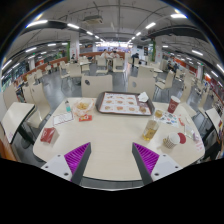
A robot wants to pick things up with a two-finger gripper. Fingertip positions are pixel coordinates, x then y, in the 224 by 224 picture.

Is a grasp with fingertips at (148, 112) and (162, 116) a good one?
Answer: No

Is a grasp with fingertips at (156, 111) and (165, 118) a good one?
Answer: No

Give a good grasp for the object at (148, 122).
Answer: [[147, 118], [163, 123]]

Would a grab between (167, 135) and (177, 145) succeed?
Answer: Yes

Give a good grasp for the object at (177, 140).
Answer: [[167, 135], [176, 146]]

